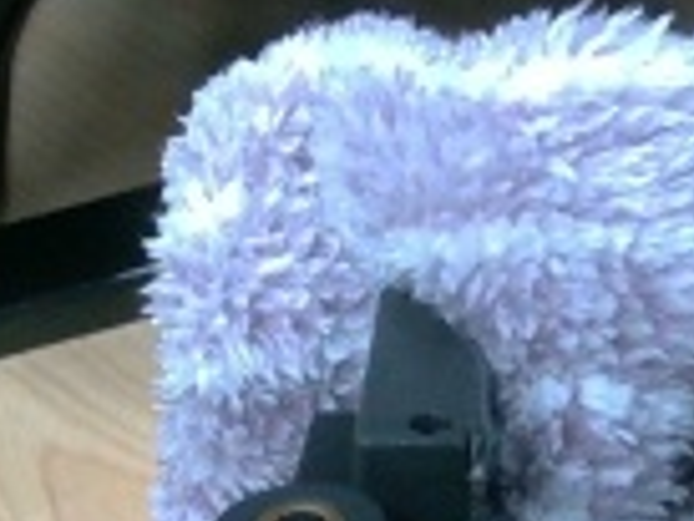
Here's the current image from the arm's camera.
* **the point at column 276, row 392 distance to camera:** 0.106 m
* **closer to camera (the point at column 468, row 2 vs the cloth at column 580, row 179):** The cloth at column 580, row 179
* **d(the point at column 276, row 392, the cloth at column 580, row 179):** 0.036 m
